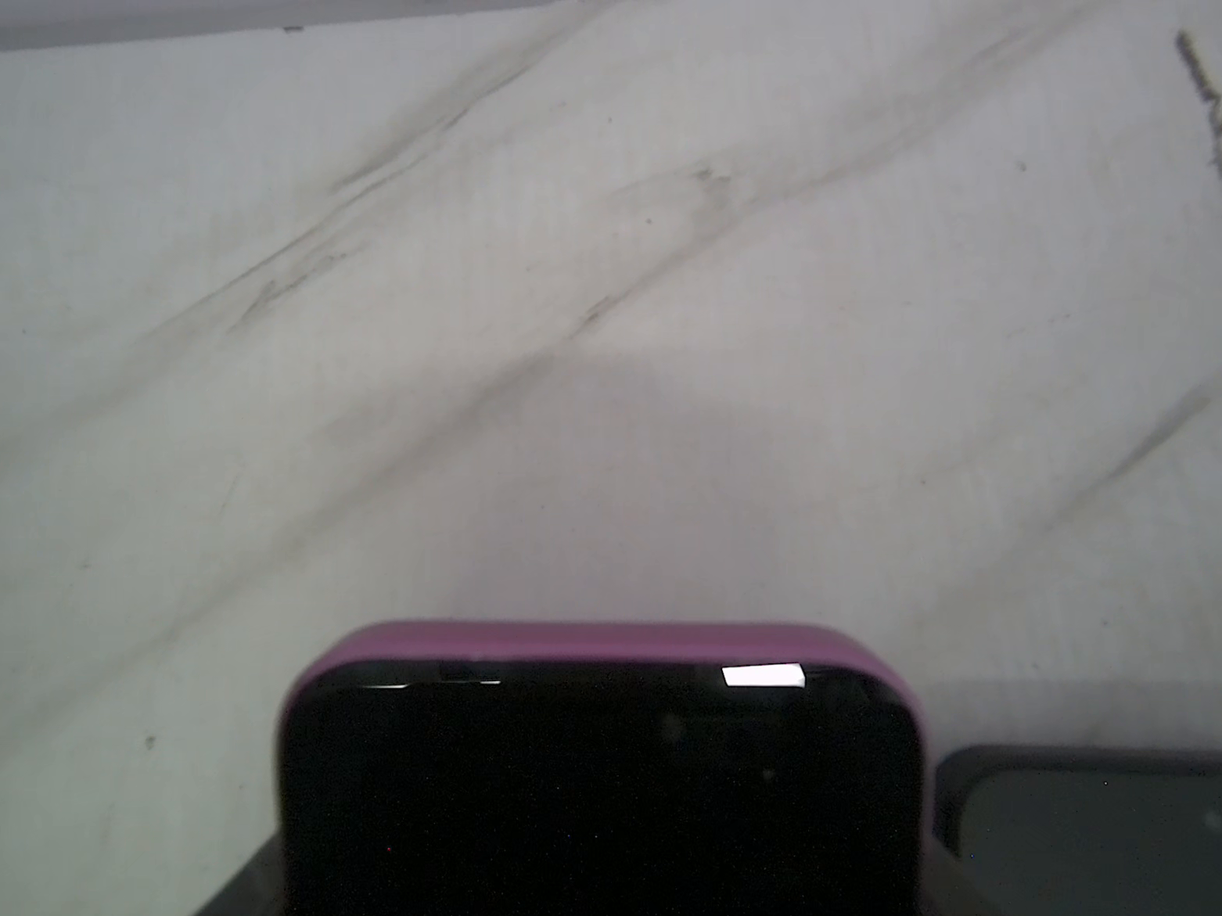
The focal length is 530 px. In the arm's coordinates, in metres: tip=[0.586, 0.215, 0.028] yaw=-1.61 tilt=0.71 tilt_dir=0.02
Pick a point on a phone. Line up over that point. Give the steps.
Phone: at (1103, 842)
Going straight down, the gripper lands at: (586, 745)
Error right in the image ≈ 0.087 m
Error up in the image ≈ -0.012 m
Image right, in the arm's axes = (cos(yaw), sin(yaw)) = (cos(-1.61), sin(-1.61)) = (-0.039, -0.999)
Image up, in the arm's axes = (-sin(yaw), cos(yaw)) = (0.999, -0.039)
Move = error right · image right + error up · image up = 0.087 · (-0.039, -0.999) + (-0.012) · (0.999, -0.039) = (-0.015, -0.086) m
Goal = tip + move = (0.586, 0.215) + (-0.015, -0.086) = (0.571, 0.129) m
Length of the move = √((-0.015)² + (-0.086)²) = 0.087 m
Lined up before moving (within 0.02 m)? 0.087 ≥ 0.02, so no
